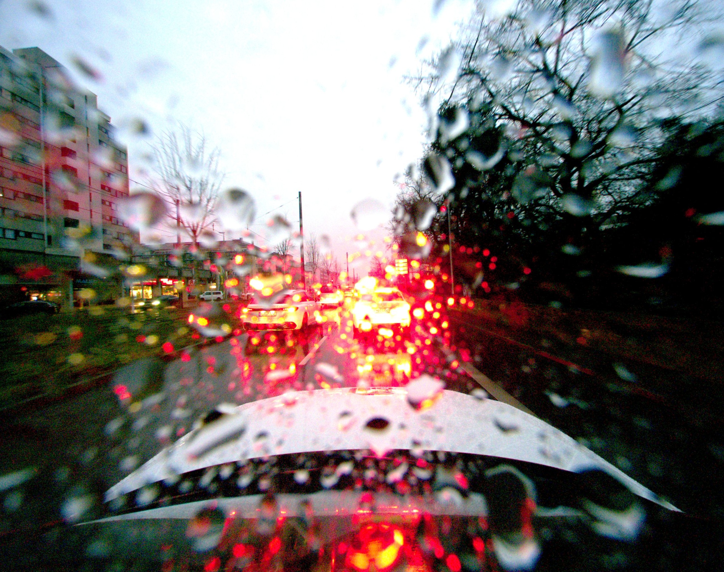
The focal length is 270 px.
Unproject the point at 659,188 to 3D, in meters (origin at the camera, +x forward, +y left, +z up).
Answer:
(4.92, -5.32, 1.72)

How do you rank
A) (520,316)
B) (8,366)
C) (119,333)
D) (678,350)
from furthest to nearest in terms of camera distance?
(119,333), (520,316), (8,366), (678,350)

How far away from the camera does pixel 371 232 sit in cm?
4055

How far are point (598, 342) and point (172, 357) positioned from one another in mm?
8960

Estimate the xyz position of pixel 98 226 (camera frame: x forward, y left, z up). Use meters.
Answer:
(47.33, 46.97, 9.89)

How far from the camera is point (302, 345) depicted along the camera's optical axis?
7.83 metres

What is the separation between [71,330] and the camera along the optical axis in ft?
34.6

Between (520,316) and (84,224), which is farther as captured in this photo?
(84,224)

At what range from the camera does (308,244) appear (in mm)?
29368

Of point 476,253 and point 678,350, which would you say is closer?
point 678,350

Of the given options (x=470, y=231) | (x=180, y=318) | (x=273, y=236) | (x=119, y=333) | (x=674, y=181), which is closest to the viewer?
(x=674, y=181)

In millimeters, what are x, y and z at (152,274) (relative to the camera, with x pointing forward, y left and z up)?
(39422, 31200, 1364)

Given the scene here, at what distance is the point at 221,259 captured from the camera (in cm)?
3604

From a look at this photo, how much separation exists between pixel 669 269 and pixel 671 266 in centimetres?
14

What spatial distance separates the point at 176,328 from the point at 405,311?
28.2 ft

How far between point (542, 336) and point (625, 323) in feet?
7.76

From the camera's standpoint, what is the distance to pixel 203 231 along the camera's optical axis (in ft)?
31.2

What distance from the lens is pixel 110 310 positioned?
34060 millimetres

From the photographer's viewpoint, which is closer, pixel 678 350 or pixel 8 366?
pixel 678 350

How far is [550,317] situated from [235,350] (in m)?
8.42

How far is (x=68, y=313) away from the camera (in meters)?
30.8

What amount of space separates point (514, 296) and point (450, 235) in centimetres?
695

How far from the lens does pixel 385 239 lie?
4070 centimetres
